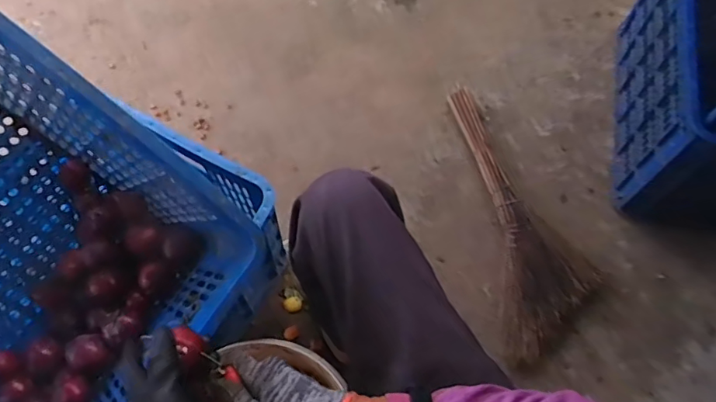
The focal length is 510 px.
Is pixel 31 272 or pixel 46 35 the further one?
pixel 46 35

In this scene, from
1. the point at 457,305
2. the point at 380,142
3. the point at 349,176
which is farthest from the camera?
the point at 380,142

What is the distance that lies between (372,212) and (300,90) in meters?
0.676

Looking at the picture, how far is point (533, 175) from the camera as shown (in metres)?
1.090

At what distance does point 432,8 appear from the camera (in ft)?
4.201

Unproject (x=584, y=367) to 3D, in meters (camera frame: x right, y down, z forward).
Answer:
(0.413, 0.304, 0.928)

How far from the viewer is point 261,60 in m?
1.167

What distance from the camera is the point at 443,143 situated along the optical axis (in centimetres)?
114.2

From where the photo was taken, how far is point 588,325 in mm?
926

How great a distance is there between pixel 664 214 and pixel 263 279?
31.75 inches

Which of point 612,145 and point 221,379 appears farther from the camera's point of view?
point 612,145

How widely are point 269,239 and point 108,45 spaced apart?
716 millimetres

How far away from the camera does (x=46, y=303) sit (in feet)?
2.420

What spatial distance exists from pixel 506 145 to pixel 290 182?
47.6 centimetres

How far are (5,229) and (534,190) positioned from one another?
3.056ft

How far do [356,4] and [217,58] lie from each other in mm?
377

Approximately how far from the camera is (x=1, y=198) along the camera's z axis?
726 millimetres

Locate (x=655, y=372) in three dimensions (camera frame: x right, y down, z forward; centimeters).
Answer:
(52.7, 30.4, 90.4)

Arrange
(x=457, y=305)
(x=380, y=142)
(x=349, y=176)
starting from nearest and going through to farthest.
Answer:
(x=349, y=176) → (x=457, y=305) → (x=380, y=142)

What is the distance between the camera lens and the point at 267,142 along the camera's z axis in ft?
3.634

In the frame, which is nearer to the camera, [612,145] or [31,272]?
[31,272]

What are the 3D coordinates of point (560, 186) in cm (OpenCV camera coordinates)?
(42.9, -3.0, 107.9)

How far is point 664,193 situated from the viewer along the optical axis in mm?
962
